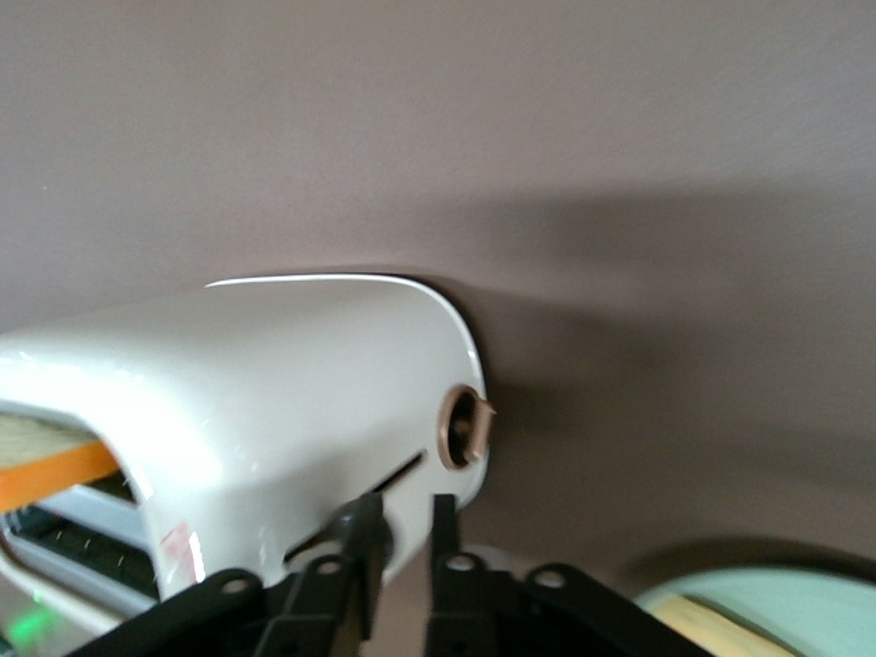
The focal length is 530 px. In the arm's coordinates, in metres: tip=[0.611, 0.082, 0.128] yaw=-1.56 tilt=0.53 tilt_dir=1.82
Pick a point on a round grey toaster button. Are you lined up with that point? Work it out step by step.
Round grey toaster button: at (464, 427)
Where the gripper would land: (554, 378)
Error right in the picture: about -0.026 m
Error up in the picture: about -0.013 m
Picture right, in the arm's axes = (cos(yaw), sin(yaw)) = (cos(-1.56), sin(-1.56)) = (0.011, -1.000)
Picture up, in the arm's axes = (-sin(yaw), cos(yaw)) = (1.000, 0.011)
Move = error right * picture right + error up * picture up = -0.026 * (0.011, -1.000) + (-0.013) * (1.000, 0.011) = (-0.013, 0.026) m
Target = tip + move = (0.611, 0.082) + (-0.013, 0.026) = (0.598, 0.108) m
Distance to move = sqrt((-0.013)^2 + 0.026^2) = 0.029 m
Lined up (within 0.02 m)? 0.029 >= 0.02, so no
